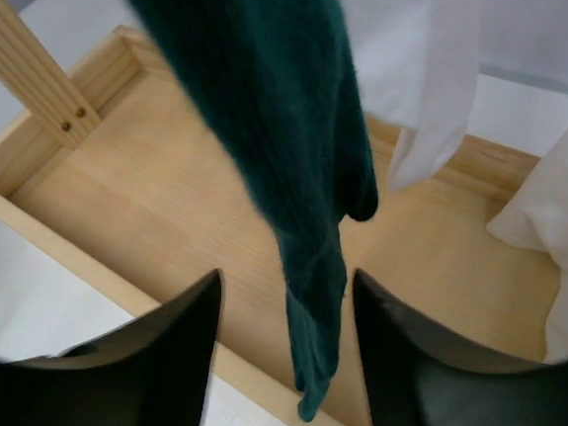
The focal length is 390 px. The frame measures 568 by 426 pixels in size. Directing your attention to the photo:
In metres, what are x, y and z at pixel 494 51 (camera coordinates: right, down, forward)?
(0.216, -0.165, 0.391)

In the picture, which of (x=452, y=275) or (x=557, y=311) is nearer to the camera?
(x=557, y=311)

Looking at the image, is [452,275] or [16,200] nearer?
[452,275]

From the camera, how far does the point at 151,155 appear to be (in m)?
0.397

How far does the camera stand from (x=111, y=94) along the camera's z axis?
44.6cm

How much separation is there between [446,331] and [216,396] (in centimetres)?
22.5

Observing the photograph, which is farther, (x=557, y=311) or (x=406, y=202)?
(x=406, y=202)

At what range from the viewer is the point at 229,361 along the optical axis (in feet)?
0.759

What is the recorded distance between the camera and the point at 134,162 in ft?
1.299

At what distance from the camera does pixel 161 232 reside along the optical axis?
0.346 m

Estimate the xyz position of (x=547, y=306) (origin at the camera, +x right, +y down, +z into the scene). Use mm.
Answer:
(183, 65, 258)

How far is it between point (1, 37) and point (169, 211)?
0.633ft

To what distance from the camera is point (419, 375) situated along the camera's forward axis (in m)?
0.072

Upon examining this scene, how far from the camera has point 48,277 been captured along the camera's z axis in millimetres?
347

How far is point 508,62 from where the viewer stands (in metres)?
0.391

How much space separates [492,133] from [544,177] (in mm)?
136

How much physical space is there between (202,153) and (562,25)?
1.146 feet

